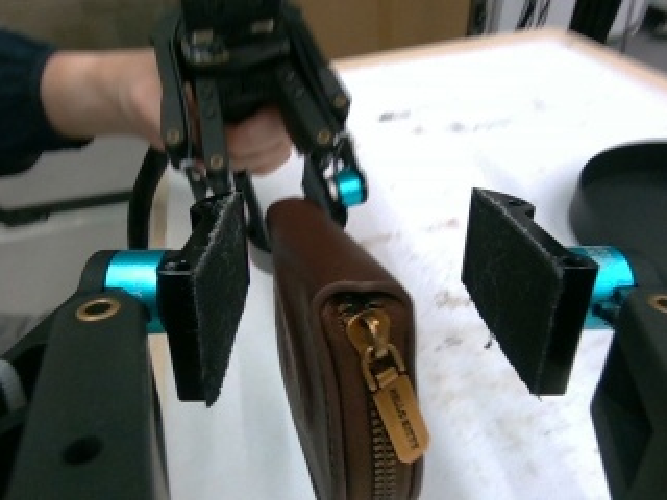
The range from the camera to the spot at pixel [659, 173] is 36 centimeters.
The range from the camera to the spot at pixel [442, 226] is 33 centimeters.
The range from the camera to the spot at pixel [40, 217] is 150 centimeters.
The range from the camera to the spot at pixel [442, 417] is 23 centimeters.
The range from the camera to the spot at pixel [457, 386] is 24 centimeters.
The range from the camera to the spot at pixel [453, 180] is 38 centimeters.
